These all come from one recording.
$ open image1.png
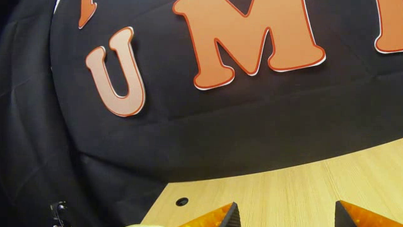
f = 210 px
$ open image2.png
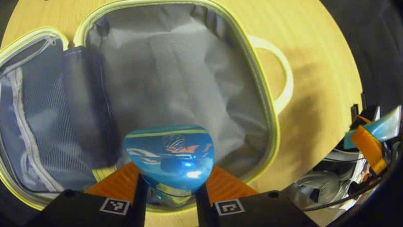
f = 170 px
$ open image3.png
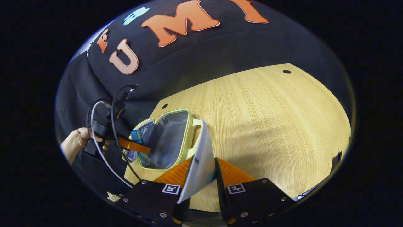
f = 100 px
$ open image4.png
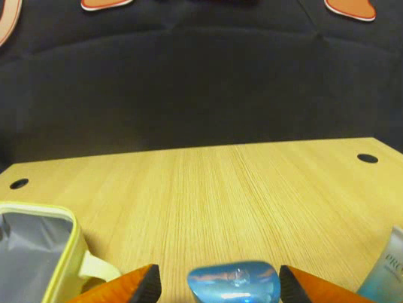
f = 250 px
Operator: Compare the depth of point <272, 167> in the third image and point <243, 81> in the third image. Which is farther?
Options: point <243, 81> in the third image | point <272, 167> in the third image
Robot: point <243, 81> in the third image
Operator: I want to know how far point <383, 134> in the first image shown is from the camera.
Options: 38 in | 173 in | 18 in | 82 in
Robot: 18 in
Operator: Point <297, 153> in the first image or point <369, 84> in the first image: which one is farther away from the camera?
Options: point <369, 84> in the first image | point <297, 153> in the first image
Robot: point <297, 153> in the first image
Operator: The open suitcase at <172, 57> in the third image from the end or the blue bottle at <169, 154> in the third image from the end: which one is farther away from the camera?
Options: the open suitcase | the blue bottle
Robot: the open suitcase
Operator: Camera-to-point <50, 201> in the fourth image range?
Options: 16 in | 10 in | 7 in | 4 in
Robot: 16 in
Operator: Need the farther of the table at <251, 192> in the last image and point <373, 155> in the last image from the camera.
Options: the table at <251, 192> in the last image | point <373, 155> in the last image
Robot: point <373, 155> in the last image
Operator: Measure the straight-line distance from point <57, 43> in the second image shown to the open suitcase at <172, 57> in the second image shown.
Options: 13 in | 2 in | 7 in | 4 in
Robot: 7 in
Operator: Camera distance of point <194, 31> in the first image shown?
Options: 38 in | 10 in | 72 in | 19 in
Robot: 19 in
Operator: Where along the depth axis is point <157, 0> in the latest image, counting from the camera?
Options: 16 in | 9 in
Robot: 16 in
